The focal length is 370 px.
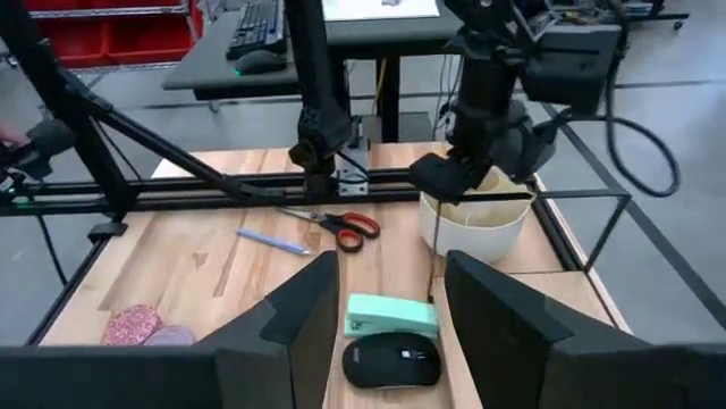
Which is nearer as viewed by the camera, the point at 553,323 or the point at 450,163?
the point at 553,323

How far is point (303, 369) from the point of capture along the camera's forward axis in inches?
2.53

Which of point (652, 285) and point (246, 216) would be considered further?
point (652, 285)

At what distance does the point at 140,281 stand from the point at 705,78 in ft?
13.252

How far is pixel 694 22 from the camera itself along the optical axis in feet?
12.734

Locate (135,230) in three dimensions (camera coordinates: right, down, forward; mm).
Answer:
(-392, 43, 640)

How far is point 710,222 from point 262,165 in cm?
214.3

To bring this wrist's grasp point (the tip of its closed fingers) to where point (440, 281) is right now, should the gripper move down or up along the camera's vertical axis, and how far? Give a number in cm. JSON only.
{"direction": "down", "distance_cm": 7.9}

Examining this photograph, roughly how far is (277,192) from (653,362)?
0.654 m

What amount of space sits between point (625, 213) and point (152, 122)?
3026 millimetres

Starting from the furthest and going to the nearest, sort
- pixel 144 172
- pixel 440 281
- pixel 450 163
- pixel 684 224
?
pixel 684 224 → pixel 144 172 → pixel 440 281 → pixel 450 163

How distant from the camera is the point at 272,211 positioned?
0.659 metres

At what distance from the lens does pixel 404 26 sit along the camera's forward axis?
0.900 metres

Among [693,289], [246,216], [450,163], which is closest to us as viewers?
[450,163]

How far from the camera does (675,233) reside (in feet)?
5.613

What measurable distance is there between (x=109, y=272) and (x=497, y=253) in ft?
1.936

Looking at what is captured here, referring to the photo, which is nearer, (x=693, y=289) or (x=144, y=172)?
(x=144, y=172)

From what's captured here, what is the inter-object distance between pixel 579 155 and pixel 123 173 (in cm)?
235.8

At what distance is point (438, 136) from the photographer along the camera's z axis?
6.611ft

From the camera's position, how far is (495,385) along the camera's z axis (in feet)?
0.253

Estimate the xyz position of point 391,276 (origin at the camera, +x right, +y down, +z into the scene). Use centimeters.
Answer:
(4.7, 10.4, 54.0)

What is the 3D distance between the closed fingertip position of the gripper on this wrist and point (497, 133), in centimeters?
32.6

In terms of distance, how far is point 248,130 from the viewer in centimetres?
253.3

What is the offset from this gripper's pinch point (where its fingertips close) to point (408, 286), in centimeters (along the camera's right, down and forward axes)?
(5.9, 9.7, 41.8)

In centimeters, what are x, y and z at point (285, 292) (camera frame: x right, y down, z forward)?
(-1.5, 1.8, 7.7)

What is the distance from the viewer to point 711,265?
1562mm

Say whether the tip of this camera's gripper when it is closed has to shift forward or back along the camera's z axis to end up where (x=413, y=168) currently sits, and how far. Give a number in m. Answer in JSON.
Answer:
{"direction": "forward", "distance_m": 0.309}
